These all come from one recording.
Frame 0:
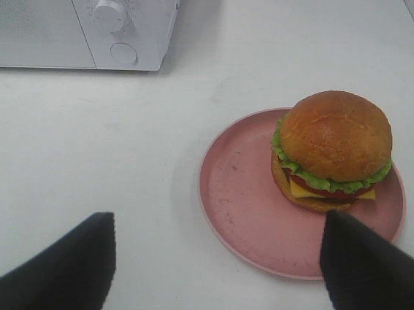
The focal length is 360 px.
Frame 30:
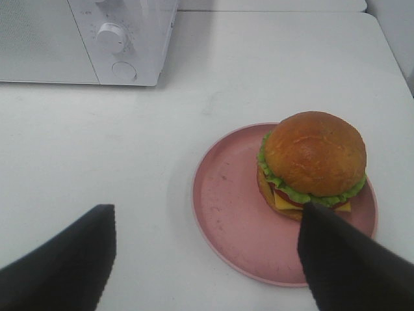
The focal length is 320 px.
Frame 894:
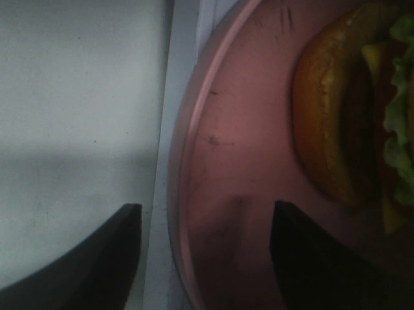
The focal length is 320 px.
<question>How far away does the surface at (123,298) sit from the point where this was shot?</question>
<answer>About 0.098 metres</answer>
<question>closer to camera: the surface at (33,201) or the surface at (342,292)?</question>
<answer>The surface at (342,292)</answer>
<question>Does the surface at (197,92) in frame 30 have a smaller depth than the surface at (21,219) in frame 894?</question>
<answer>No</answer>
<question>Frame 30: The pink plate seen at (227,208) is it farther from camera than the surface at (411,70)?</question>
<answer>No</answer>
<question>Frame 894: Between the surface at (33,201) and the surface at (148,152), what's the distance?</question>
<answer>About 0.065 metres</answer>
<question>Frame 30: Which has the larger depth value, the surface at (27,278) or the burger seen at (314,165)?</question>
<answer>The burger seen at (314,165)</answer>
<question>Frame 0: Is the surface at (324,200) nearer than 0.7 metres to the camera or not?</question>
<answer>Yes</answer>
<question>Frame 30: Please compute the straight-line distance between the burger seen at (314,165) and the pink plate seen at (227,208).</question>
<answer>About 0.125 metres</answer>
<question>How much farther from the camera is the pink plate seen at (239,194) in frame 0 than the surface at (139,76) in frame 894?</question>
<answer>0.218 metres</answer>
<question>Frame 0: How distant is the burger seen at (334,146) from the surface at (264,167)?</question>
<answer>About 0.112 metres</answer>
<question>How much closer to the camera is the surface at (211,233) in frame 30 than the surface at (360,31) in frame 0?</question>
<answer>0.207 metres</answer>
